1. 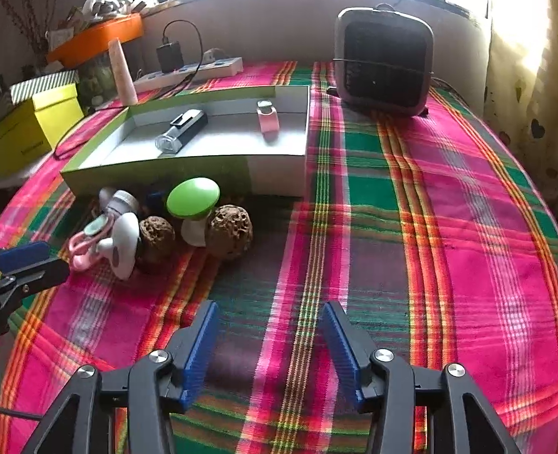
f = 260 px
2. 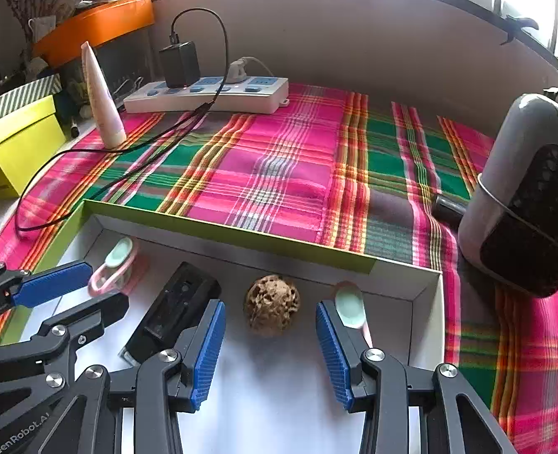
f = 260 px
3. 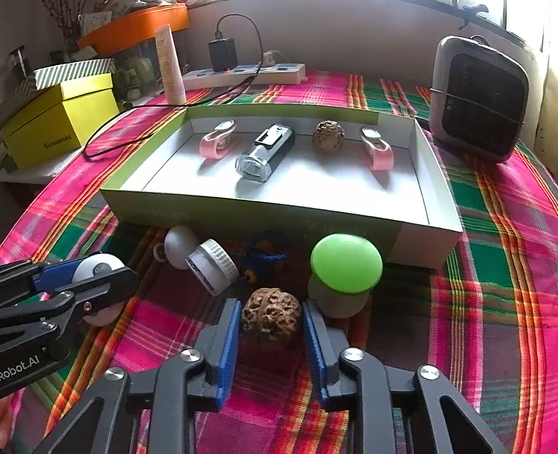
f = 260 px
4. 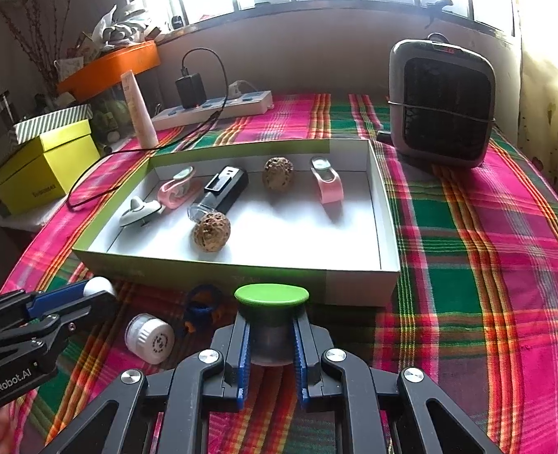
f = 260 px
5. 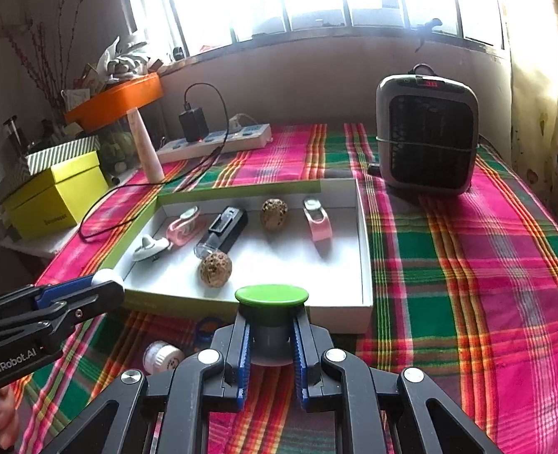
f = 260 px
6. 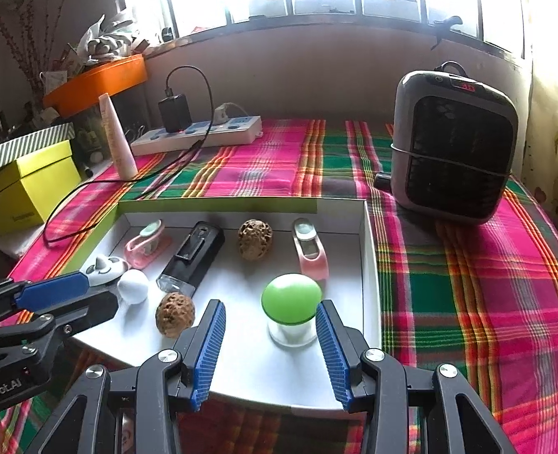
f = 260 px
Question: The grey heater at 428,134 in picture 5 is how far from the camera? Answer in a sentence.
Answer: As far as I can tell, the grey heater at 428,134 in picture 5 is 0.218 meters from the camera.

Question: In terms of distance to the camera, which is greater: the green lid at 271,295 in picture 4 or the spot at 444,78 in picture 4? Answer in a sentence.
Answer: When the green lid at 271,295 in picture 4 and the spot at 444,78 in picture 4 are compared by camera distance, the farther is the spot at 444,78 in picture 4.

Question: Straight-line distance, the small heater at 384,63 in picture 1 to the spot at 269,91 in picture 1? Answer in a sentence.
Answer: The real-world distance between the small heater at 384,63 in picture 1 and the spot at 269,91 in picture 1 is approximately 0.137 meters.

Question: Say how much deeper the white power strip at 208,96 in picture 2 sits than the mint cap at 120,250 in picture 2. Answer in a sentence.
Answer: From the camera, the white power strip at 208,96 in picture 2 is more distant than the mint cap at 120,250 in picture 2 by 0.151 meters.

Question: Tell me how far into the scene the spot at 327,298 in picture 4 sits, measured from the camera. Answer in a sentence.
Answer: The camera is separated from the spot at 327,298 in picture 4 by 0.138 meters.

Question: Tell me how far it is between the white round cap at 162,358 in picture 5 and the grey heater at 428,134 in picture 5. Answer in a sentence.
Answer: The distance from the white round cap at 162,358 in picture 5 to the grey heater at 428,134 in picture 5 is 0.301 meters.

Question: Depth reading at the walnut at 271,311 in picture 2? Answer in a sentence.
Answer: The picture puts the walnut at 271,311 in picture 2 at a depth of 0.109 meters.

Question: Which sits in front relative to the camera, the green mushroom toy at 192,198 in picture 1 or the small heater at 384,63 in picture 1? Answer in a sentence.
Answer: Of the small heater at 384,63 in picture 1 and the green mushroom toy at 192,198 in picture 1, the one nearer the lens is the green mushroom toy.

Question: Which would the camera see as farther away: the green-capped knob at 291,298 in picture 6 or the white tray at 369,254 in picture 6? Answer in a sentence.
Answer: Of the green-capped knob at 291,298 in picture 6 and the white tray at 369,254 in picture 6, the one sitting further away is the white tray.

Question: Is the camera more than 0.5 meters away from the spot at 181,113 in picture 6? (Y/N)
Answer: N

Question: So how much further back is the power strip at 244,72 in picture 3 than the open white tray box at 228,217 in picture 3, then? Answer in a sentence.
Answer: The range offset of the power strip at 244,72 in picture 3 beyond the open white tray box at 228,217 in picture 3 is 0.252 meters.

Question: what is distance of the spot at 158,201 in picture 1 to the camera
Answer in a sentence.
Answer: Along the camera's viewing axis, the spot at 158,201 in picture 1 is 0.164 meters out.

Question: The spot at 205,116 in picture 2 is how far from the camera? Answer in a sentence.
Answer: The picture puts the spot at 205,116 in picture 2 at a depth of 0.289 meters.

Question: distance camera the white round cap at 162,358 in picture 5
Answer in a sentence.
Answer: Looking through the camera, the white round cap at 162,358 in picture 5 is about 0.137 meters away.

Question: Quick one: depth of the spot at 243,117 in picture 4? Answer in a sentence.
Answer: Seen from the camera, the spot at 243,117 in picture 4 lies at a depth of 0.406 meters.

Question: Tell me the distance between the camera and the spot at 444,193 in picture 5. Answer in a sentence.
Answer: The spot at 444,193 in picture 5 appears at a camera distance of 0.248 meters.

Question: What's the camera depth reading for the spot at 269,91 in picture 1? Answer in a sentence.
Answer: The depth of the spot at 269,91 in picture 1 is 0.257 meters.

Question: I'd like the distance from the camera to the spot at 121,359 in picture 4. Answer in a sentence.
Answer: The camera sees the spot at 121,359 in picture 4 at a depth of 0.129 meters.

